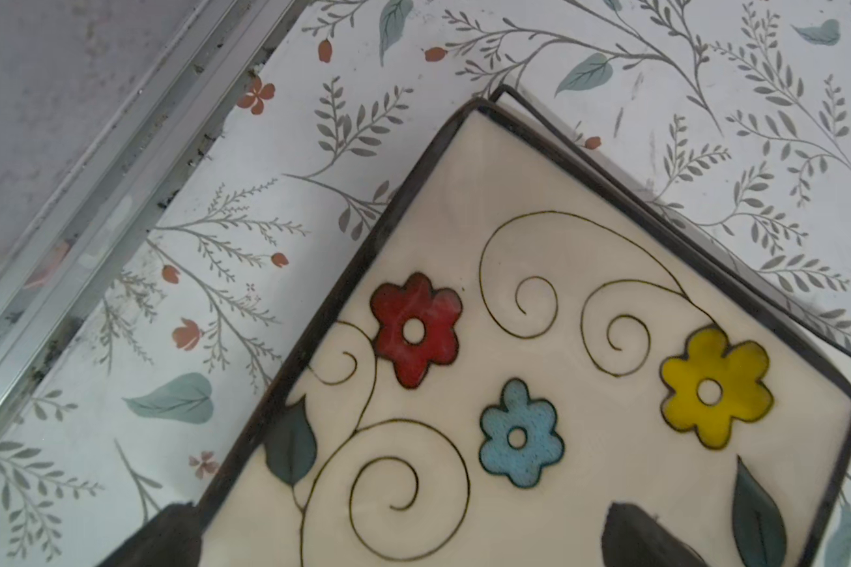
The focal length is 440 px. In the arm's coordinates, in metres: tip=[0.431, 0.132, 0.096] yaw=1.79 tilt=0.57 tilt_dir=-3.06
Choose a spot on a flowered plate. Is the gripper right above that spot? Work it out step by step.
Flowered plate: pixel (532, 367)
Spot straight below the gripper: (382, 446)
Offset right in the image ≈ 0.059 m
Offset up in the image ≈ 0.025 m
Image right, in the arm's axes = (cos(yaw), sin(yaw)) = (cos(1.79), sin(1.79)) = (-0.217, 0.976)
Image up, in the arm's axes = (-sin(yaw), cos(yaw)) = (-0.976, -0.217)
Move = offset right · image right + offset up · image up = 0.059 · (-0.217, 0.976) + 0.025 · (-0.976, -0.217) = (-0.037, 0.052) m
Goal = tip + move = (0.431, 0.132) + (-0.037, 0.052) = (0.394, 0.184) m
Length of the move = √((-0.037)² + 0.052²) = 0.064 m
Lined up (within 0.02 m)? 0.064 ≥ 0.02, so no
